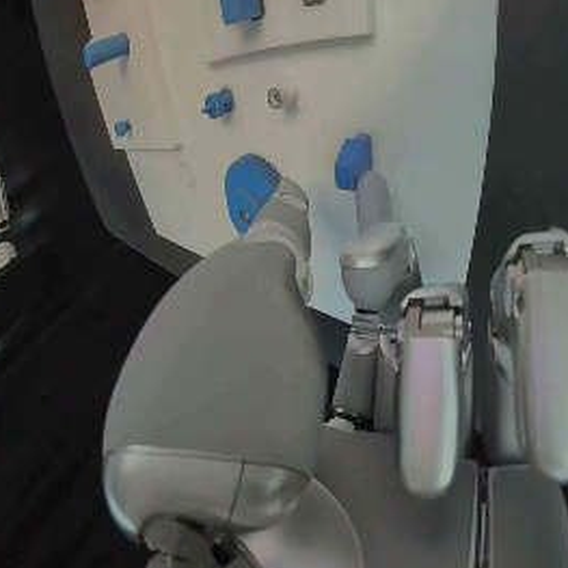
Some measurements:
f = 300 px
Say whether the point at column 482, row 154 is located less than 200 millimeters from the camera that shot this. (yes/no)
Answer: Yes.
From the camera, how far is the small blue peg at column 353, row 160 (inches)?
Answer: 5.1 inches.
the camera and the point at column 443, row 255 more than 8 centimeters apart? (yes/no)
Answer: Yes.
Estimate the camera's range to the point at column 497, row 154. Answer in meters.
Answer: 0.102 meters.
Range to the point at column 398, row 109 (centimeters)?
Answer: 12.0 centimeters.
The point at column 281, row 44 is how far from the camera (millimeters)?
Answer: 132 millimeters.
